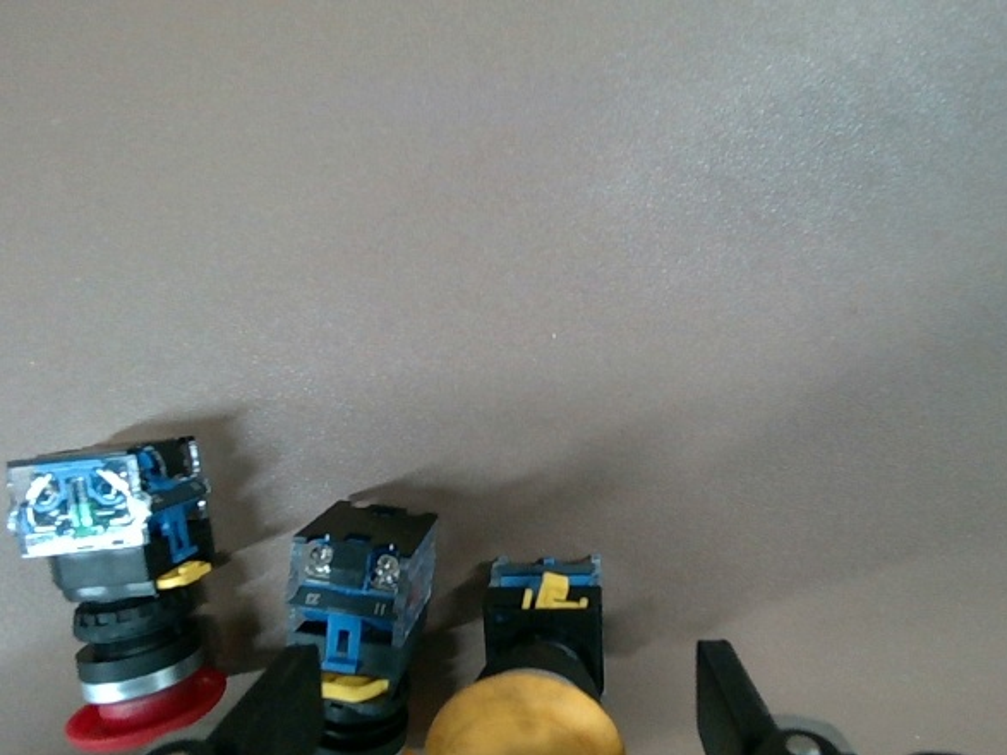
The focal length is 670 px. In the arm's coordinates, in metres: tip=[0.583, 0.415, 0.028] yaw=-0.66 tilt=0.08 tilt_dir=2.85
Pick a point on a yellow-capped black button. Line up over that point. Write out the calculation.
Yellow-capped black button: at (524, 738)
Spot straight below the gripper: (509, 656)
Offset right in the picture ≈ 0.009 m
Offset up in the picture ≈ 0.007 m, ignoring height (the point only appears below the landing spot because of the viewpoint)
Picture right, in the arm's axes = (cos(yaw), sin(yaw)) = (cos(-0.66), sin(-0.66)) = (0.790, -0.613)
Picture up, in the arm's axes = (-sin(yaw), cos(yaw)) = (0.613, 0.790)
Move = offset right × picture right + offset up × picture up = 0.009 × (0.790, -0.613) + 0.007 × (0.613, 0.790) = (0.011, 0.000) m
Target = tip + move = (0.583, 0.415) + (0.011, 0.000) = (0.594, 0.415) m
Distance to move = √(0.011² + 0.000²) = 0.011 m
Lined up to begin with (within 0.02 m)? 0.011 < 0.02, so yes
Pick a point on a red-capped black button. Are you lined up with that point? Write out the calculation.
Red-capped black button: at (114, 599)
Spot straight below the gripper: (509, 656)
Offset right in the picture ≈ -0.102 m
Offset up in the picture ≈ 0.012 m
Picture right, in the arm's axes = (cos(yaw), sin(yaw)) = (cos(-0.66), sin(-0.66)) = (0.790, -0.613)
Picture up, in the arm's axes = (-sin(yaw), cos(yaw)) = (0.613, 0.790)
Move = offset right × picture right + offset up × picture up = -0.102 × (0.790, -0.613) + 0.012 × (0.613, 0.790) = (-0.073, 0.072) m
Target = tip + move = (0.583, 0.415) + (-0.073, 0.072) = (0.510, 0.487) m
Distance to move = √((-0.073)² + 0.072²) = 0.103 m
Lined up (within 0.02 m)? 0.103 ≥ 0.02, so no
